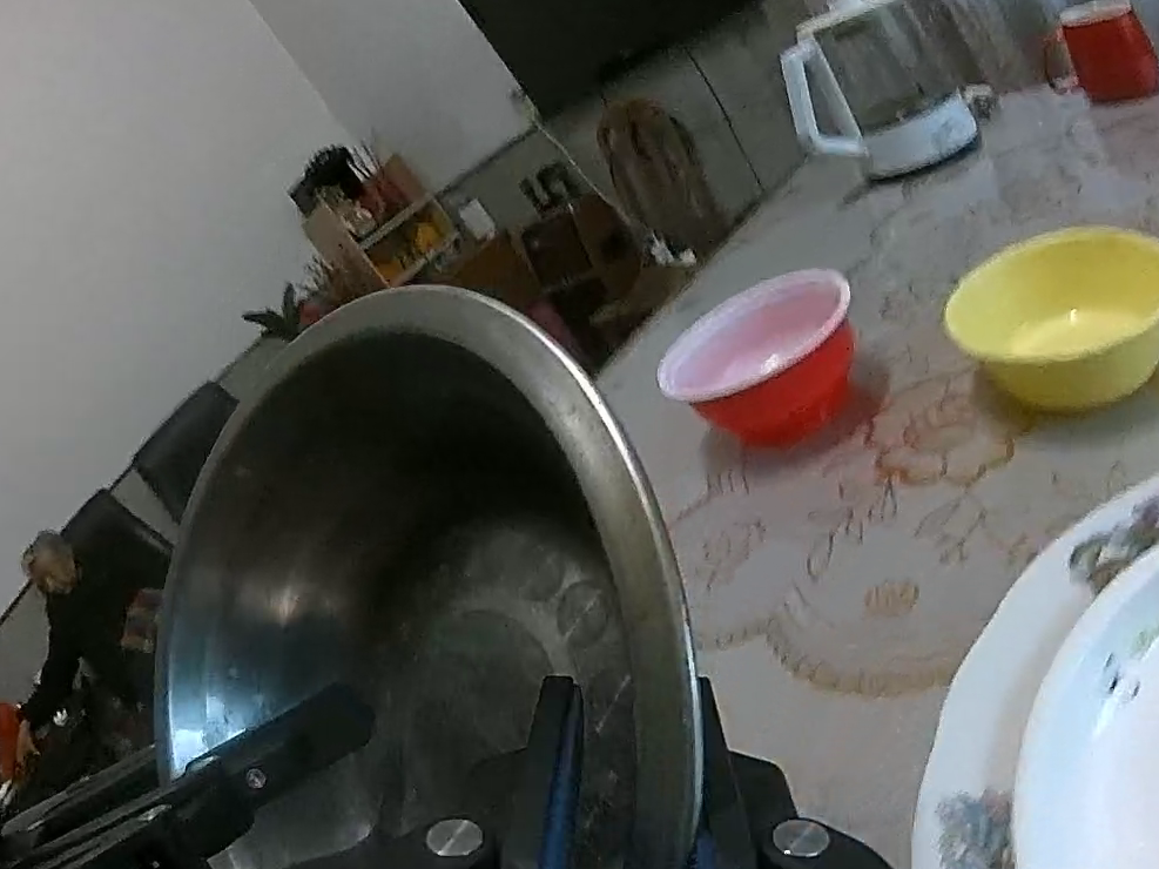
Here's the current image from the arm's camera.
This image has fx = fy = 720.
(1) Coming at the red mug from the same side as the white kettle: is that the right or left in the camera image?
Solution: Left.
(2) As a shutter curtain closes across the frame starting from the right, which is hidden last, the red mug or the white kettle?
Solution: The white kettle.
